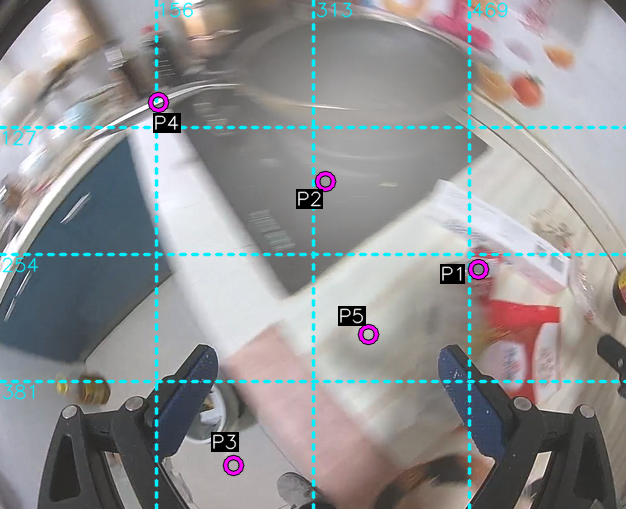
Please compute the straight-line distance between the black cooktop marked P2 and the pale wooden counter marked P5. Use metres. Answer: 0.205
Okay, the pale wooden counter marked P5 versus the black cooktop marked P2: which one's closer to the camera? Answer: pale wooden counter
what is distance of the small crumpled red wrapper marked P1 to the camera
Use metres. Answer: 0.266
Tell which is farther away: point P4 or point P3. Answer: point P3
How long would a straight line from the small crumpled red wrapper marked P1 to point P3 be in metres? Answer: 1.157
